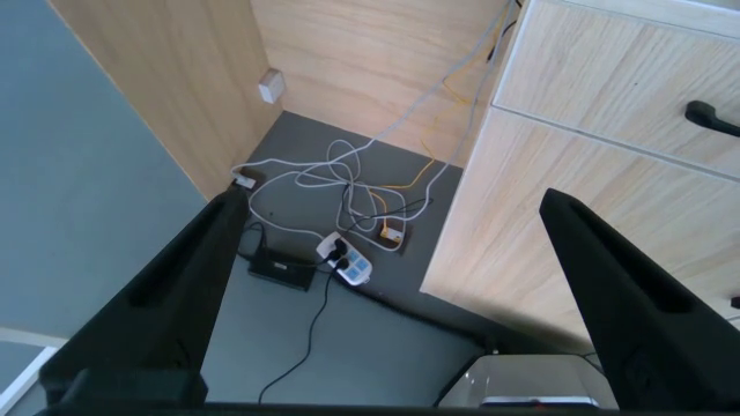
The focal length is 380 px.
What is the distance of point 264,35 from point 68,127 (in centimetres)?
83.1

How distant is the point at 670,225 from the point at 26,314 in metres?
1.449

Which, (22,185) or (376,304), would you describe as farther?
(22,185)

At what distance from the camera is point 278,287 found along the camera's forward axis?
3.509 feet

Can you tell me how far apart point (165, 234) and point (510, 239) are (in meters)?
0.992

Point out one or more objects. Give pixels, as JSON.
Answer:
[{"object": "floor cables", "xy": [346, 187]}]

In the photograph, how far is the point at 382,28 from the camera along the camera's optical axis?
3.007ft

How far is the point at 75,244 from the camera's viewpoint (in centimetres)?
114.5

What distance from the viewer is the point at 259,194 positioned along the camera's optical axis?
1183mm

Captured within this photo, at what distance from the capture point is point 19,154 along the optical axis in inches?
52.87

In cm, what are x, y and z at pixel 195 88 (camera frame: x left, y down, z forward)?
(43.4, -30.9, 95.5)

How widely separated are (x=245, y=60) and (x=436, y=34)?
535 mm

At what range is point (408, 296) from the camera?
1054mm

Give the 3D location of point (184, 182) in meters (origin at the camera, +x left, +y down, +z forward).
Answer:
(0.597, -0.100, 1.233)

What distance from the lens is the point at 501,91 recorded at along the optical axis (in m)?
0.410

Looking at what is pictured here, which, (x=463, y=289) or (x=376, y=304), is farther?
(x=376, y=304)

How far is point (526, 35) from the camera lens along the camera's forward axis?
348mm

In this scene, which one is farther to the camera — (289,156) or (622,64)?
(289,156)
